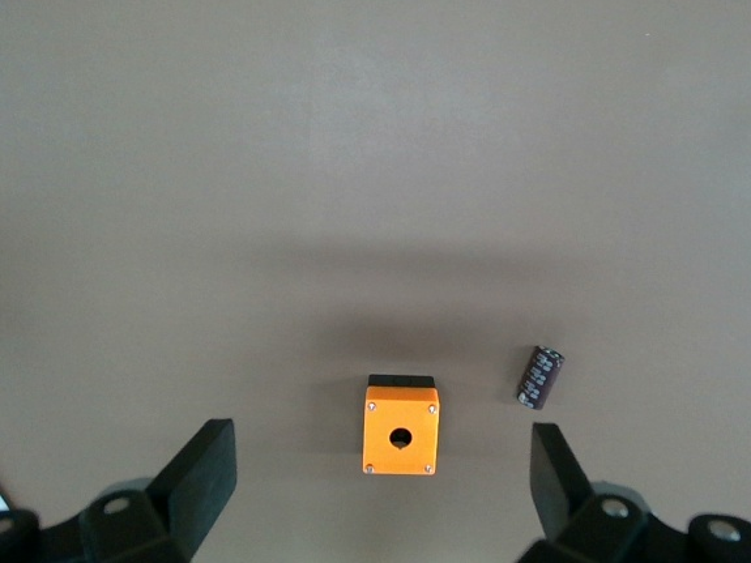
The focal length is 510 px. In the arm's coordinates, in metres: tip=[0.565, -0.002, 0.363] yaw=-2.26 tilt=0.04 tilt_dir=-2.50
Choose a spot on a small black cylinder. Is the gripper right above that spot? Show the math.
Small black cylinder: at (541, 378)
Where the gripper would land: (392, 265)
Error right in the picture ≈ 0.153 m
Error up in the picture ≈ -0.121 m
Picture right, in the arm's axes = (cos(yaw), sin(yaw)) = (cos(-2.26), sin(-2.26)) = (-0.636, -0.772)
Picture up, in the arm's axes = (-sin(yaw), cos(yaw)) = (0.772, -0.636)
Move = error right × picture right + error up × picture up = 0.153 × (-0.636, -0.772) + (-0.121) × (0.772, -0.636) = (-0.191, -0.041) m
Goal = tip + move = (0.565, -0.002) + (-0.191, -0.041) = (0.374, -0.043) m
Distance to move = √((-0.191)² + (-0.041)²) = 0.195 m
Lined up (within 0.02 m)? 0.195 ≥ 0.02, so no
